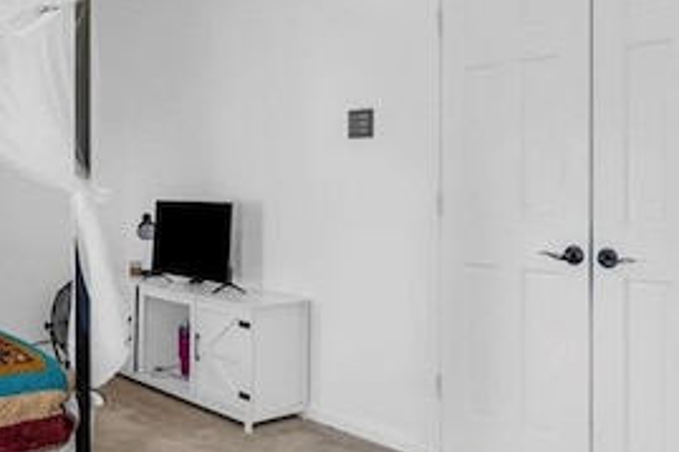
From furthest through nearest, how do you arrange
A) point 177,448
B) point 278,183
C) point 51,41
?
point 278,183 → point 177,448 → point 51,41

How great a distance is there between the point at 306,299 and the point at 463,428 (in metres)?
1.12

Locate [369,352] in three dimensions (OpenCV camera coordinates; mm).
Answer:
(130, 632, 4254)

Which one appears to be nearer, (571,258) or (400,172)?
(571,258)

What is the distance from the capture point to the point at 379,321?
420 cm

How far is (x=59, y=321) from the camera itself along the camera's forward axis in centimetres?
505

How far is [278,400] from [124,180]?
2.27 metres

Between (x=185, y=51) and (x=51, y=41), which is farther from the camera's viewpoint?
(x=185, y=51)

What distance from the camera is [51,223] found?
5613 mm

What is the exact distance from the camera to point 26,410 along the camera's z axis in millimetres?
2941

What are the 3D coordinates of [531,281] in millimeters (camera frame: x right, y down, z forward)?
(765, 227, 3610)

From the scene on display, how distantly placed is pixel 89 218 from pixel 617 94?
205cm

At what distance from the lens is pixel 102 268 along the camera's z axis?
316 centimetres

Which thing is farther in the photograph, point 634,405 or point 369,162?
point 369,162

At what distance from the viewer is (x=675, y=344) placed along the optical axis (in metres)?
3.19

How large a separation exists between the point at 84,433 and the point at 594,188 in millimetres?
2180

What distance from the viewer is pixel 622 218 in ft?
10.9

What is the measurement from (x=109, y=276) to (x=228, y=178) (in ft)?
6.32

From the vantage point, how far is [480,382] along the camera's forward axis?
3.79 meters

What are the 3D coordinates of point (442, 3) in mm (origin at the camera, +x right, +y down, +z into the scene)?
(447, -1009, 3876)

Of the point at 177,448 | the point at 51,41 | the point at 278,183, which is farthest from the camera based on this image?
the point at 278,183

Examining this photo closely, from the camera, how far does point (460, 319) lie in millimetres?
3850

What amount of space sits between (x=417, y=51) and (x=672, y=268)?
150 centimetres
